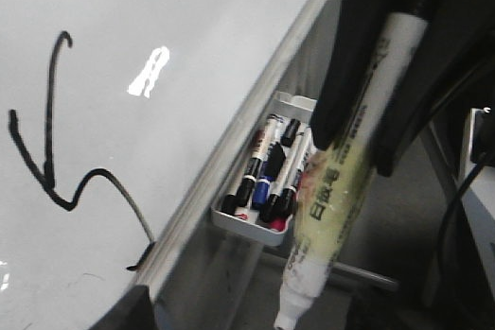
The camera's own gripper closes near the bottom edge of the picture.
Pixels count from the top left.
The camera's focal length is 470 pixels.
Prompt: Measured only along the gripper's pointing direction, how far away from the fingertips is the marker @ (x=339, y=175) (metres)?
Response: Around 0.052 metres to go.

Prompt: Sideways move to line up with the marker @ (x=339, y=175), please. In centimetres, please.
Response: My estimate is 3.1 centimetres to the right.

